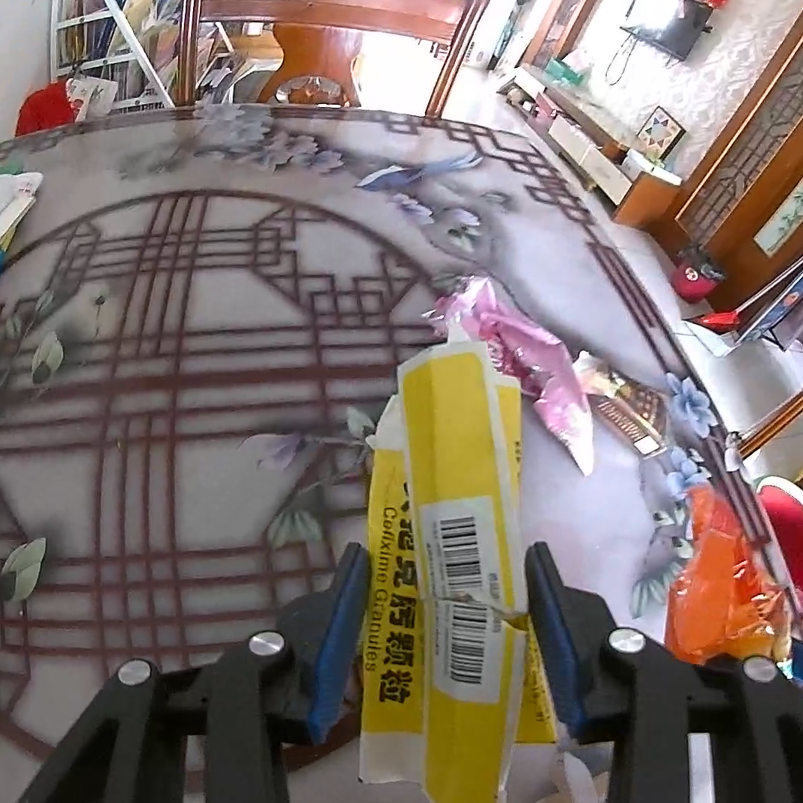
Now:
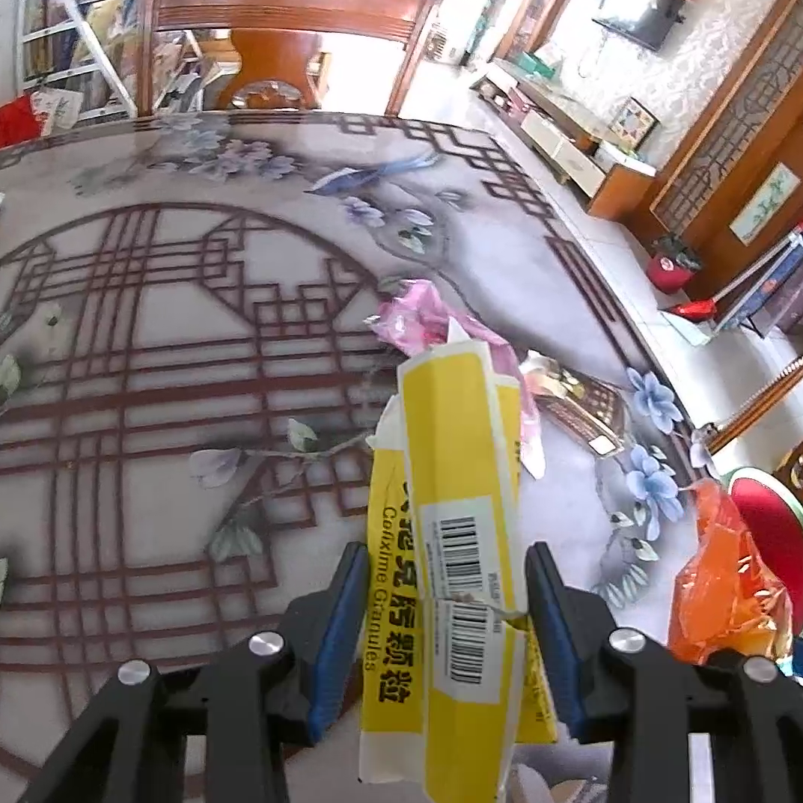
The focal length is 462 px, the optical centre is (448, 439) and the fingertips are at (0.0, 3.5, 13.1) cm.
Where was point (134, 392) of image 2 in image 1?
[187, 374]
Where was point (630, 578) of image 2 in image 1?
[670, 575]
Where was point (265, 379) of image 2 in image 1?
[322, 367]
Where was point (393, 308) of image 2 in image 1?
[451, 304]
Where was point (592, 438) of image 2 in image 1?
[638, 439]
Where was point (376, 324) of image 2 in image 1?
[433, 318]
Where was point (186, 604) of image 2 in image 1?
[241, 589]
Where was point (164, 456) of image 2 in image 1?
[218, 439]
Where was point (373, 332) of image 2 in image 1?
[430, 326]
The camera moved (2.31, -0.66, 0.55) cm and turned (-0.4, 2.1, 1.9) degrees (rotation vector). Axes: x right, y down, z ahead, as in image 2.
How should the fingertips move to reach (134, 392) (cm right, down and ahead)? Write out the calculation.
Same point in image 1: (187, 374)
Lens distortion: too large to triangulate
Depth by eye ≈ 22.5 cm
Right of the camera ≈ -18.5 cm
Down from the camera ≈ -2.7 cm
Offset = (right, down, depth) − fingertips = (-18.5, -2.7, 22.5) − (0.0, 3.5, 13.1) = (-18.5, -6.2, 9.4) cm
Would closing now pinch that exact spot? no
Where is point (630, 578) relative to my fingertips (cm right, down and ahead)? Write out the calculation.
Same point in image 1: (670, 575)
Lens distortion: too large to triangulate
Depth by eye ≈ 27.1 cm
Right of the camera ≈ 11.7 cm
Down from the camera ≈ 9.0 cm
Offset = (right, down, depth) − fingertips = (11.7, 9.0, 27.1) − (0.0, 3.5, 13.1) = (11.7, 5.5, 14.0) cm
Would closing now pinch that exact spot? no
